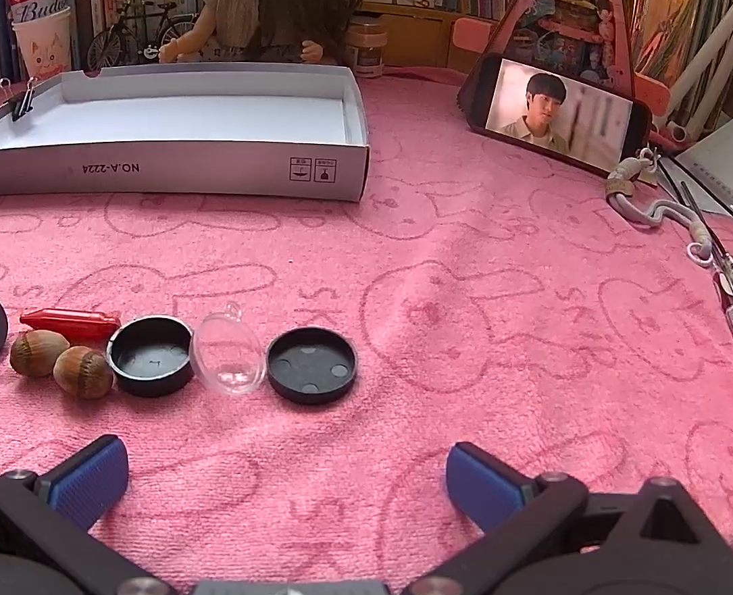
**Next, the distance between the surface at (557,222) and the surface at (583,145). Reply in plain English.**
Best guess: 14.3 centimetres.

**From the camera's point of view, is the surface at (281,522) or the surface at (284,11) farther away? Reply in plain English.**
That would be the surface at (284,11).

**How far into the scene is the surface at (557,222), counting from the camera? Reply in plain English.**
31.9 centimetres.

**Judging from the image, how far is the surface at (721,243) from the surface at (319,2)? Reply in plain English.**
Close to 44.1 centimetres.

